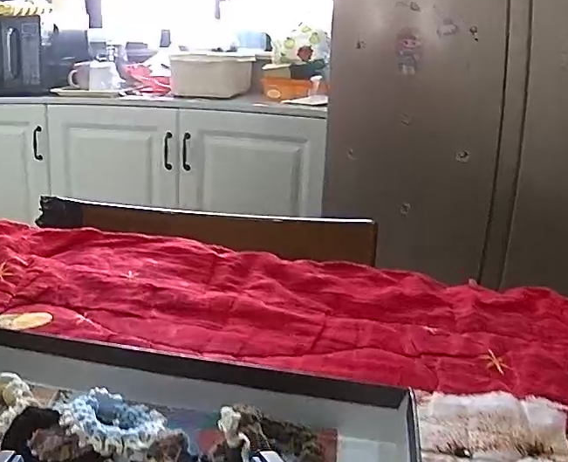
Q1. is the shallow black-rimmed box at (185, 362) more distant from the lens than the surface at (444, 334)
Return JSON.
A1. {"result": false}

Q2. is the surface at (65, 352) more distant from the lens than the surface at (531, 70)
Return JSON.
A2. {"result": false}

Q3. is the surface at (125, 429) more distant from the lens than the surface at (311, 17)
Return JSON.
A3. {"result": false}

